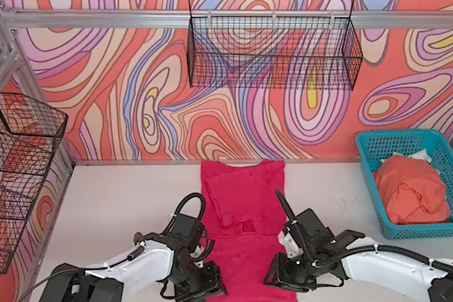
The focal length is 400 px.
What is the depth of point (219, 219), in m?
1.079
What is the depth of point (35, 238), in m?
1.085
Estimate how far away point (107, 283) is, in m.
0.496
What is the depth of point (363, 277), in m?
0.645
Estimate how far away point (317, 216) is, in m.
0.765
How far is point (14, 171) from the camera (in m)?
0.850
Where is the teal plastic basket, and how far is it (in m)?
(371, 149), 1.206 m
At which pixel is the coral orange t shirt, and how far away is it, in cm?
(413, 192), 107.1 cm
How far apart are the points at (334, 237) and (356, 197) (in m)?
0.468
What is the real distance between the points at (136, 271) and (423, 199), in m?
0.804
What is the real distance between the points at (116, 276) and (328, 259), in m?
0.353
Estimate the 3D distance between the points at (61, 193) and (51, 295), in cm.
80.4
